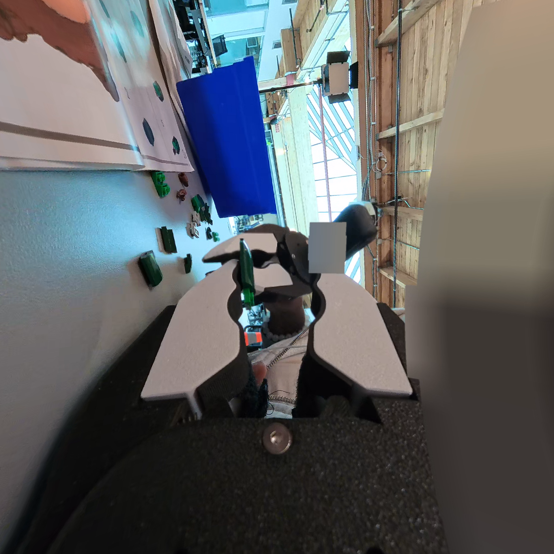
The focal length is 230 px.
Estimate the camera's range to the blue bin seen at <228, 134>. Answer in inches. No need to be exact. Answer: roughly 13 inches
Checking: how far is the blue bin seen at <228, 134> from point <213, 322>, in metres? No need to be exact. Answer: roughly 0.34 metres
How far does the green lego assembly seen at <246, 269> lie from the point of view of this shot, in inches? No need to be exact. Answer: roughly 5 inches
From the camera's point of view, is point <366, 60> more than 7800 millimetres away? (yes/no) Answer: no
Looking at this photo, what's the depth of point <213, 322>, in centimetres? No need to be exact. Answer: roughly 8 centimetres
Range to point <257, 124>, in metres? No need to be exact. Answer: roughly 0.33 metres
